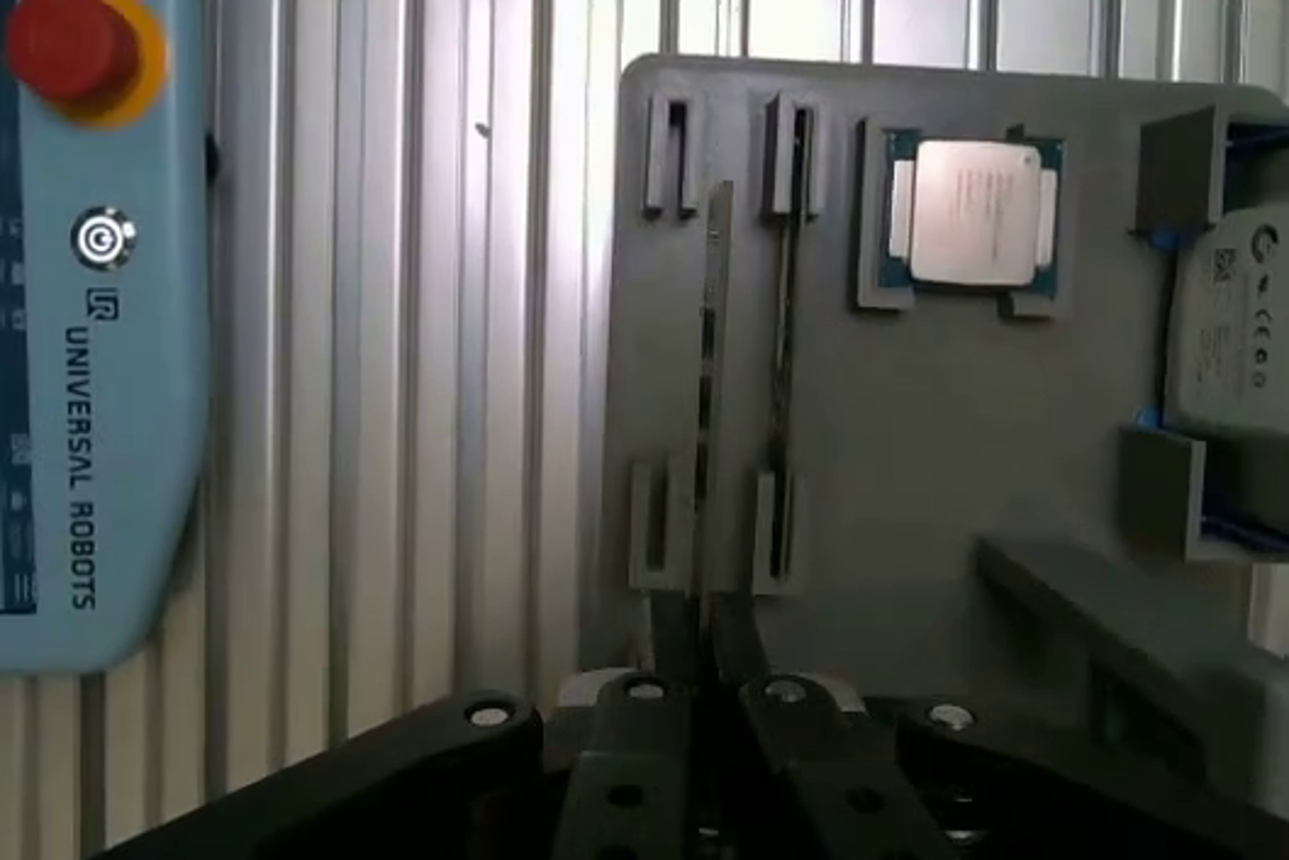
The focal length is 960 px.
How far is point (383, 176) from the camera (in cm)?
30.3
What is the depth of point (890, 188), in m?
0.28
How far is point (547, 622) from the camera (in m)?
0.31
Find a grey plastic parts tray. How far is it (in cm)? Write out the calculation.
Location: (958, 415)
Edge pixels: (609, 361), (1154, 395)
Size in pixels = √((1154 − 609)² + (395 − 361)²) = 546 px
True size ≈ 17.1 cm
Distance from the camera = focal length × true size ÷ size in pixels = 960 × 17.1 ÷ 546 = 30.1 cm
